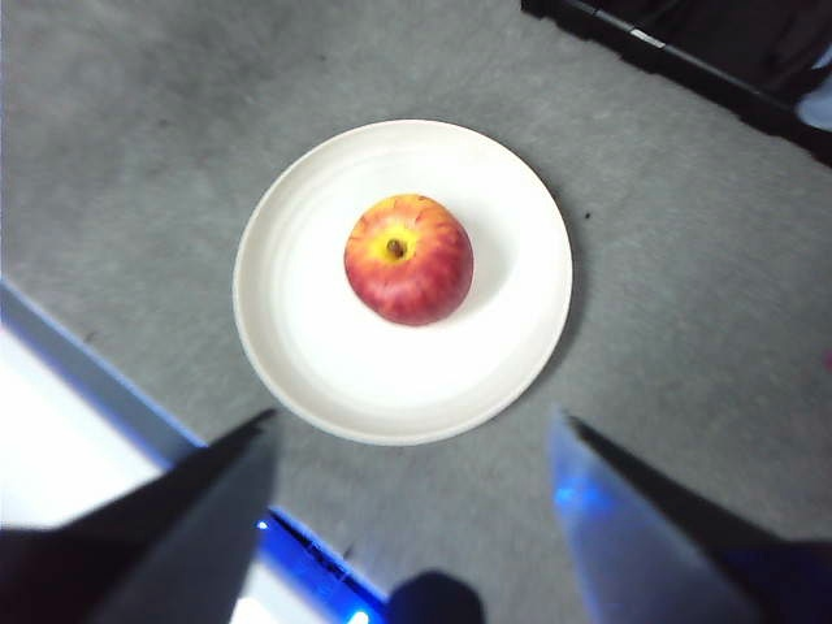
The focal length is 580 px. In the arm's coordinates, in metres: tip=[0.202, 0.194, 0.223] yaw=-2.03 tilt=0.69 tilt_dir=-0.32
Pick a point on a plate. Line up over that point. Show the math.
Plate: at (373, 380)
Spot straight below the gripper: (463, 468)
Offset right in the picture ≈ -0.053 m
Offset up in the picture ≈ 0.050 m
Picture right, in the arm's axes = (cos(yaw), sin(yaw)) = (cos(-2.03), sin(-2.03)) = (-0.443, -0.896)
Picture up, in the arm's axes = (-sin(yaw), cos(yaw)) = (0.896, -0.443)
Move = offset right × picture right + offset up × picture up = -0.053 × (-0.443, -0.896) + 0.050 × (0.896, -0.443) = (0.068, 0.025) m
Goal = tip + move = (0.202, 0.194) + (0.068, 0.025) = (0.270, 0.219) m
Length of the move = √(0.068² + 0.025²) = 0.072 m
Lined up to begin with (within 0.02 m)? 0.072 ≥ 0.02, so no
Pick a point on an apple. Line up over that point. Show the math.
Apple: at (408, 256)
Spot straight below the gripper: (463, 468)
Offset right in the picture ≈ -0.025 m
Offset up in the picture ≈ 0.103 m
Picture right, in the arm's axes = (cos(yaw), sin(yaw)) = (cos(-2.03), sin(-2.03)) = (-0.443, -0.896)
Picture up, in the arm's axes = (-sin(yaw), cos(yaw)) = (0.896, -0.443)
Move = offset right × picture right + offset up × picture up = -0.025 × (-0.443, -0.896) + 0.103 × (0.896, -0.443) = (0.103, -0.023) m
Goal = tip + move = (0.202, 0.194) + (0.103, -0.023) = (0.305, 0.171) m
Length of the move = √(0.103² + (-0.023)²) = 0.106 m
Lined up to begin with (within 0.02 m)? 0.106 ≥ 0.02, so no
